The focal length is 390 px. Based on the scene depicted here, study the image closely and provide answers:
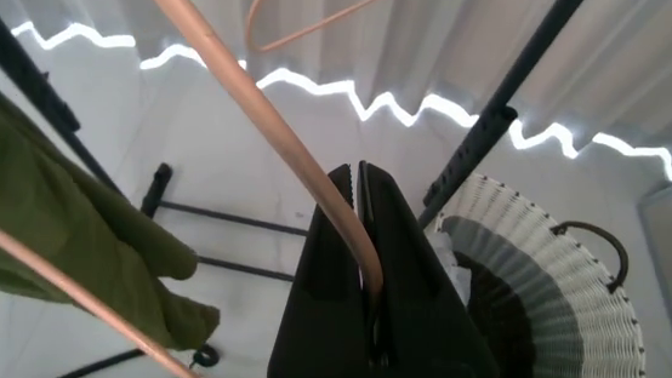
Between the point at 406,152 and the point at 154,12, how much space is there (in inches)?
39.10

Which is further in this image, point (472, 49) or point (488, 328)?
point (472, 49)

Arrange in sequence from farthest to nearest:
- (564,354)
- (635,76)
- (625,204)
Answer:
(625,204), (635,76), (564,354)

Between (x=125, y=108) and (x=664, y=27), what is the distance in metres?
1.64

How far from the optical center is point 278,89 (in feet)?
4.74

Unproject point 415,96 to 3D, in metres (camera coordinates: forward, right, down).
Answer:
(1.379, 0.280, -0.328)

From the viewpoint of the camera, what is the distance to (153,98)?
1.36m

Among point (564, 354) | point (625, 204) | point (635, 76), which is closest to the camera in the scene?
point (564, 354)

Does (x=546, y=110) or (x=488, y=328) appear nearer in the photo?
(x=488, y=328)

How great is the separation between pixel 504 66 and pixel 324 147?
633 millimetres

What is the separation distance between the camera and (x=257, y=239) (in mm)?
1170

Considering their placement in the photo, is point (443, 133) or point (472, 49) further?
point (443, 133)

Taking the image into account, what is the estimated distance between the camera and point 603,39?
1.09 meters

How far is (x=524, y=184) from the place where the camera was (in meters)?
1.37

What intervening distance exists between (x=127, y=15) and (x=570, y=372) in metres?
1.62

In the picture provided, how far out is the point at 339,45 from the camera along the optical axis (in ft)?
4.28

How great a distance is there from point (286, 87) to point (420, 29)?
1.729 feet

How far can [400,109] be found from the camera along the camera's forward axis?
1453 millimetres

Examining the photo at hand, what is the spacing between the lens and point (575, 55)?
116.1 cm

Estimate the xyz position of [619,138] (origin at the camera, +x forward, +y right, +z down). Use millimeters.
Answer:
(1462, 1052, -187)

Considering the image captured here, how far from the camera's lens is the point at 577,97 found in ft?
4.31

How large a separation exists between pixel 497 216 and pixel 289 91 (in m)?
0.89

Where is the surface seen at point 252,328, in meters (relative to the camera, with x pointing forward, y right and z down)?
(1.054, -0.226, 0.381)
